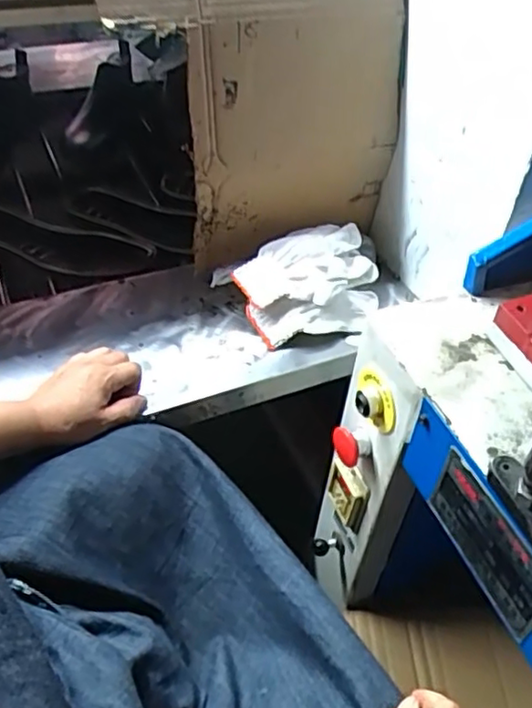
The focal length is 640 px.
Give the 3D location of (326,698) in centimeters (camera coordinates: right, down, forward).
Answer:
(4.6, 26.1, 49.5)

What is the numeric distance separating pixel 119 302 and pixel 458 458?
1.567 feet

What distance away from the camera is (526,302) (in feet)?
1.695

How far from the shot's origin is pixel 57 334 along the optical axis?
74.5 cm

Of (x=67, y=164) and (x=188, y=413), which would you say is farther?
(x=67, y=164)

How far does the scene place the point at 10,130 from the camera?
1.006 m

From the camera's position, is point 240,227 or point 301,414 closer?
point 240,227

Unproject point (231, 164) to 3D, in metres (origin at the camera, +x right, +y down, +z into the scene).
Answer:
(-0.038, -0.208, 0.693)

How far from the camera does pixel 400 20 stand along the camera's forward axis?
69.5cm

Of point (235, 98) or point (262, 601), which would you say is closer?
point (262, 601)

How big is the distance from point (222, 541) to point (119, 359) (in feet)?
0.703

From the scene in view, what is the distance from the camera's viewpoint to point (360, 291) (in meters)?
0.799

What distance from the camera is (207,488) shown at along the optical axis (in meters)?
0.617

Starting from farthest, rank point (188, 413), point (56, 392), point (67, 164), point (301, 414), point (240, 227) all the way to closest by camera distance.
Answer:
point (301, 414) → point (67, 164) → point (240, 227) → point (188, 413) → point (56, 392)

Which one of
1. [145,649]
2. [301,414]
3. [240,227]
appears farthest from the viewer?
[301,414]

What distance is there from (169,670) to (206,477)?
0.165 metres

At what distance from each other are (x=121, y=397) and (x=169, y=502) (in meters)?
0.121

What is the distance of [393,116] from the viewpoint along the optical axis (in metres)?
0.748

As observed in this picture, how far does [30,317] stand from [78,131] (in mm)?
406

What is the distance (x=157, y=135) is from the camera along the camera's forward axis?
117.1 cm

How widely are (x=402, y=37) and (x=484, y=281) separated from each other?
32.4cm

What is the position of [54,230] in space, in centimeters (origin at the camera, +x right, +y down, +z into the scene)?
(-30.0, -17.5, 90.4)

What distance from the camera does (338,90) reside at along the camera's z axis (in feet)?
2.277
